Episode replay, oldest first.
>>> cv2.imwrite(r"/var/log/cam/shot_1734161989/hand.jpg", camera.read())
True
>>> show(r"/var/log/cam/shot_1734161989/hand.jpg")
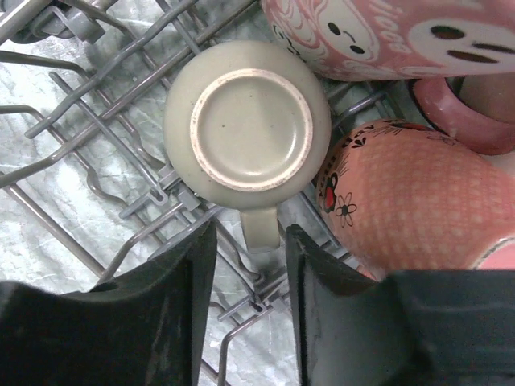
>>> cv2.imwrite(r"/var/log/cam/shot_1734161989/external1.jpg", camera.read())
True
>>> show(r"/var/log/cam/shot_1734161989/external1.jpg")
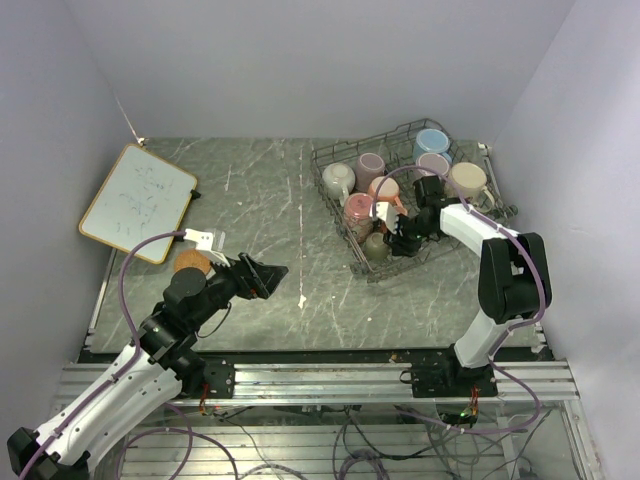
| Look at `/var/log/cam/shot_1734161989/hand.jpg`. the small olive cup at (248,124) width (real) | 57 millimetres |
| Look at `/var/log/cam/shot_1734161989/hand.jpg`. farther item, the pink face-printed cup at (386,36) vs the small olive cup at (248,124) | the small olive cup |
